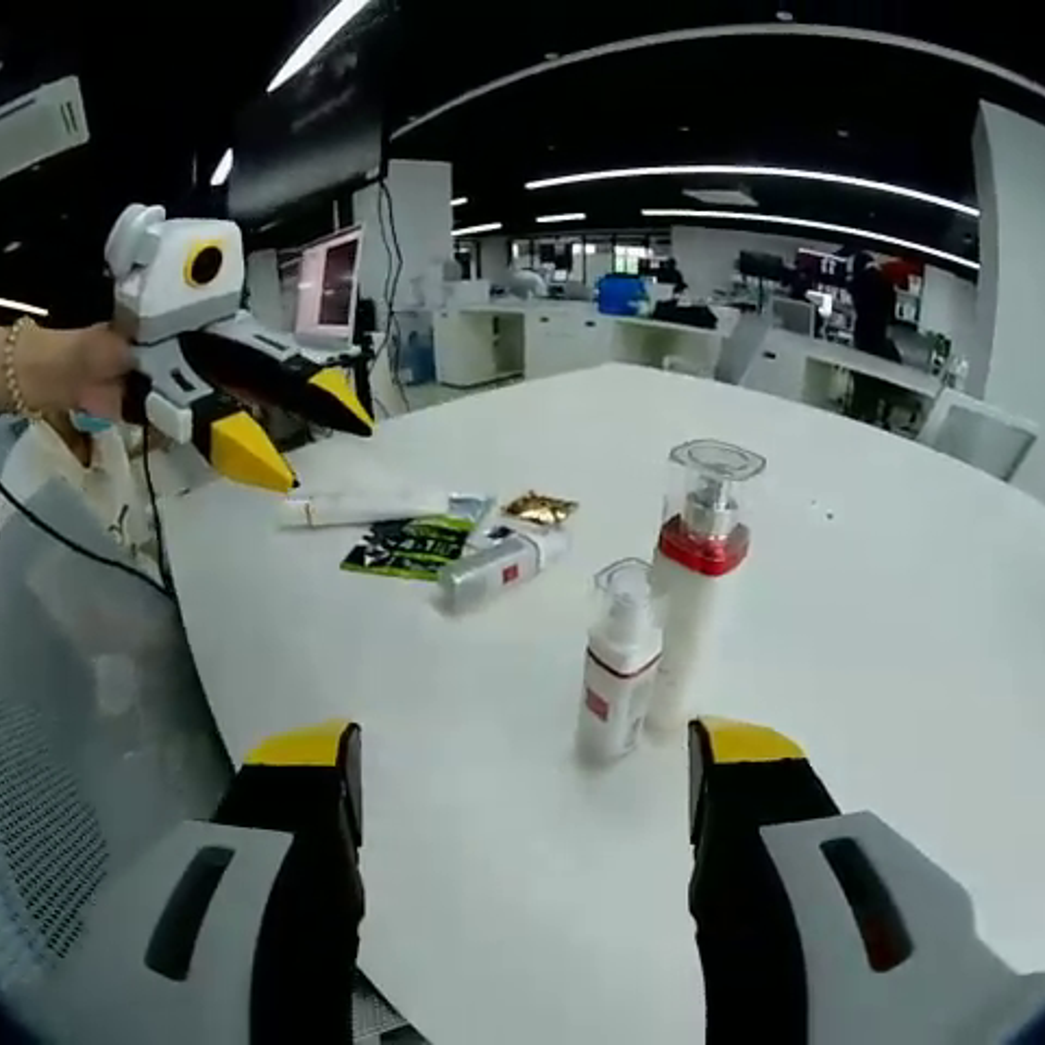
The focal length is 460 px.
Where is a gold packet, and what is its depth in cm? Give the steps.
Location: (538, 510)
Edges: (510, 500), (567, 516)
Size in pixels = √((567 − 510)² + (516 − 500)²) = 59 px
Actual size ≈ 6.6 cm
Depth = focal length × actual size ÷ size in pixels = 460 × 6.6 ÷ 59 = 51.5 cm
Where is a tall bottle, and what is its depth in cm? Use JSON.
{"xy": [702, 543], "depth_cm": 19.5}
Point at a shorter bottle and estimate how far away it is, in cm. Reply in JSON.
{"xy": [625, 636], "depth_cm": 18.8}
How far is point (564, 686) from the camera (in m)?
0.289
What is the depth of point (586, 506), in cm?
50.4
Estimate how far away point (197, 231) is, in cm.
16.3
